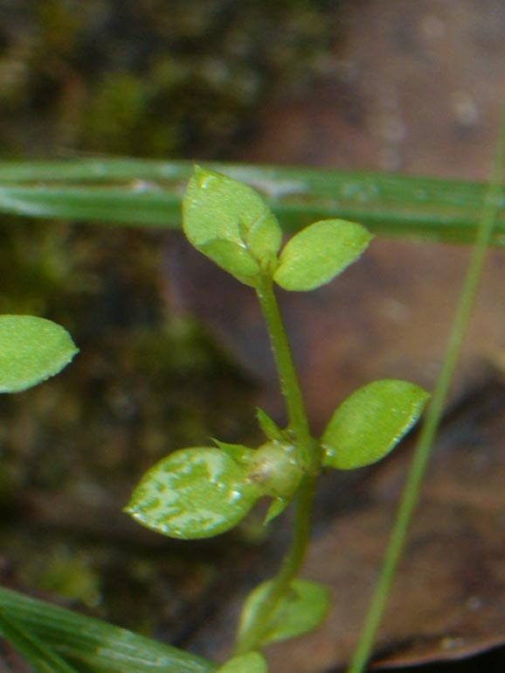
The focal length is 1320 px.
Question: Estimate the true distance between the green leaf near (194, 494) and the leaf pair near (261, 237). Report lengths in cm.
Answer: Just about 1.5 cm.

